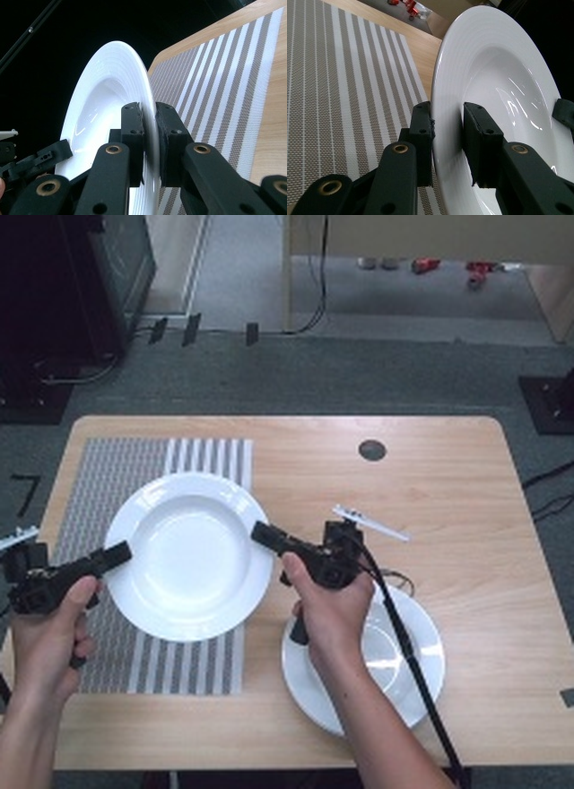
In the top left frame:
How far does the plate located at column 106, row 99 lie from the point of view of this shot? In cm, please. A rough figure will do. 21 cm
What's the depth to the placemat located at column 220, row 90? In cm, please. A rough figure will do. 30 cm
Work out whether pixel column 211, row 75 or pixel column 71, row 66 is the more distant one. Pixel column 71, row 66
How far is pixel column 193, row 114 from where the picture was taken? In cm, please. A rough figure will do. 32 cm
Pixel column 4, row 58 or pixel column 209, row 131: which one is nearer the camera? Pixel column 209, row 131
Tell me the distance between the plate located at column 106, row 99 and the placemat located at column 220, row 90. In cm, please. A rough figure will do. 18 cm
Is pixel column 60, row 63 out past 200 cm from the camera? No
